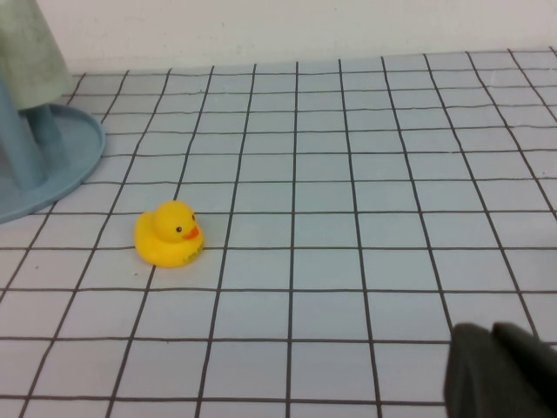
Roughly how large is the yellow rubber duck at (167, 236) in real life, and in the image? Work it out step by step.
Real size ≈ 3.8 cm
Opposite edges: (137, 249), (197, 224)
Apparent size = √((197 − 137)² + (249 − 224)²) = 65 px
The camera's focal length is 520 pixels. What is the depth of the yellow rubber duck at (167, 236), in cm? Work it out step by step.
Depth = focal length × real size ÷ apparent size = 520 × 3.8 ÷ 65 = 30.4 cm
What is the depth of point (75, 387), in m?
0.251
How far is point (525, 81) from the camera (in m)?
0.455
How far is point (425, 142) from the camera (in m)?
0.393
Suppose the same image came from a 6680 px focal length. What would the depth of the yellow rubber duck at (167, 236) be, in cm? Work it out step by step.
Depth = focal length × real size ÷ apparent size = 6680 × 3.8 ÷ 65 = 390.5 cm
